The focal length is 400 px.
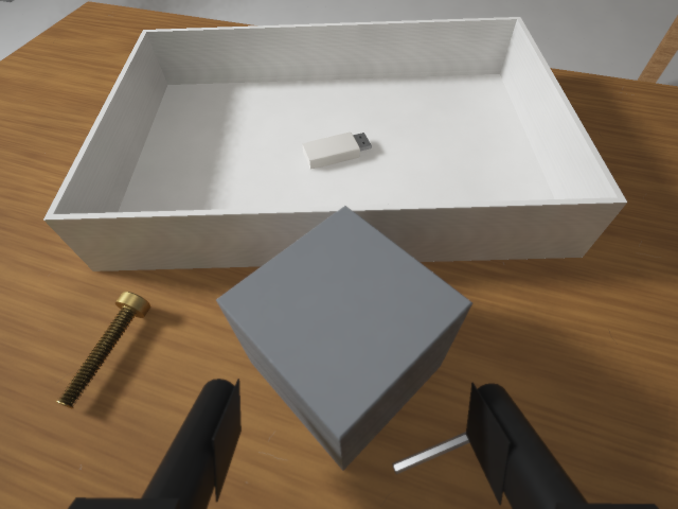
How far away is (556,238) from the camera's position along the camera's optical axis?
0.21 meters

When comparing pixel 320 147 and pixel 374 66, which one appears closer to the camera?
pixel 320 147

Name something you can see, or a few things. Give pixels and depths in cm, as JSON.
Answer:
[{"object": "cube", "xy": [344, 329], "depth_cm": 13.3}, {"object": "tray", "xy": [319, 83], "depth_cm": 31.9}, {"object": "bolt", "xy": [106, 345], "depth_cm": 18.9}, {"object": "plug", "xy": [335, 148], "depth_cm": 26.1}]

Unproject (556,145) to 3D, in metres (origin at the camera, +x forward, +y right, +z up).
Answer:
(0.239, 0.128, 0.064)

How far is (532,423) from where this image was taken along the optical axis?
17.3cm

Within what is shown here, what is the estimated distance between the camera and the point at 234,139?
0.924 ft

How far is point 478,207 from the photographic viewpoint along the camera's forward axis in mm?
186

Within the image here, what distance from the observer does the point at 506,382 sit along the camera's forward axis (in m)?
0.18

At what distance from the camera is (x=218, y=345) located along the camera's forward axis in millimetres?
197

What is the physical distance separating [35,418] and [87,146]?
0.446 ft

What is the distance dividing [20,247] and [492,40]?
0.34 metres

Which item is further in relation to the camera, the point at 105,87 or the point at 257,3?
the point at 257,3

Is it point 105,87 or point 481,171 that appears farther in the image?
point 105,87

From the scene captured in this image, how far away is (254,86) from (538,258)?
241 mm

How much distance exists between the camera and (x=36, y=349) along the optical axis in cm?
19.9

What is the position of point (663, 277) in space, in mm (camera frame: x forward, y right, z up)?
(213, 171, -12)

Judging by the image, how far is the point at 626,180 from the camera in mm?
254

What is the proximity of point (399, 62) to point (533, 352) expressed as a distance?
0.23m
